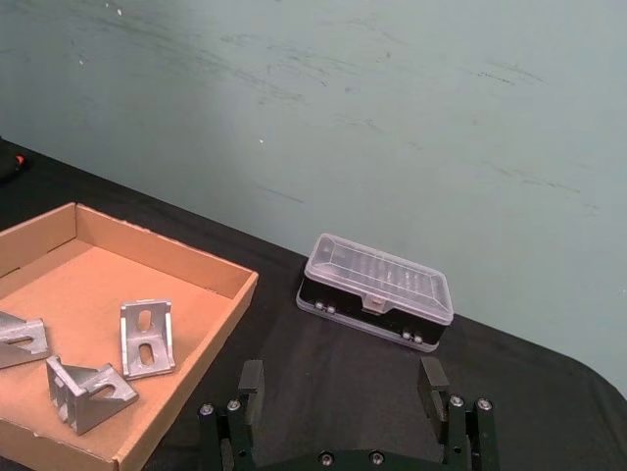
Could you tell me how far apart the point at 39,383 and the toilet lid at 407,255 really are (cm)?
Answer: no toilet lid in this image
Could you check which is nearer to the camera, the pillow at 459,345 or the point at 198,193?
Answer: no pillow in view
